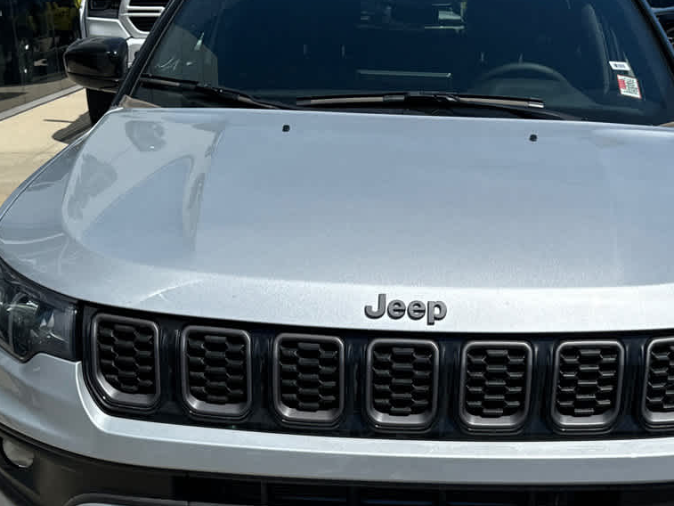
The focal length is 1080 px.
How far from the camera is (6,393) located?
2065 mm

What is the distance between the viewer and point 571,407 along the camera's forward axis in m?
1.88

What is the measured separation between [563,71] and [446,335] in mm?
1585

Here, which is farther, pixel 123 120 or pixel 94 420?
pixel 123 120

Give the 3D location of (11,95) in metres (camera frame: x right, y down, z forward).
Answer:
(-4.18, -1.99, 14.49)

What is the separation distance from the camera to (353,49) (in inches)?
128

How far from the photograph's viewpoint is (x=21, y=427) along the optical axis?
202 centimetres

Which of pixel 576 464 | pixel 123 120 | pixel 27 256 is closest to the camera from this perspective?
pixel 576 464

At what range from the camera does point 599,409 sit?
6.16ft

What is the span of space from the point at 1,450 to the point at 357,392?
75 cm

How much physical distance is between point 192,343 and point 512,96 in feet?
4.97

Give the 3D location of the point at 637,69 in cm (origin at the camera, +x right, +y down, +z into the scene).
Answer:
(89, -54, 323)

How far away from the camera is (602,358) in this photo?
1.86m

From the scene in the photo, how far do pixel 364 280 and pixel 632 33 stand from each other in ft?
6.08

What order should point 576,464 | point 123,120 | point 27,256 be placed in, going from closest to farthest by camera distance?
point 576,464
point 27,256
point 123,120

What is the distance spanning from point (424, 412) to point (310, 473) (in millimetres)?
226

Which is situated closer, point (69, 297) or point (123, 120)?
point (69, 297)

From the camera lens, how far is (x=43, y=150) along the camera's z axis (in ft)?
36.4

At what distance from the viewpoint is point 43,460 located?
2.01 m

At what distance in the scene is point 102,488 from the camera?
1.94 metres

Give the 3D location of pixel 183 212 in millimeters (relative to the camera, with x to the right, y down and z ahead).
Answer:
(-301, -77, 2181)

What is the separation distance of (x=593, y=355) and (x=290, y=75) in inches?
63.0

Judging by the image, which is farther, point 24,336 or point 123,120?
point 123,120
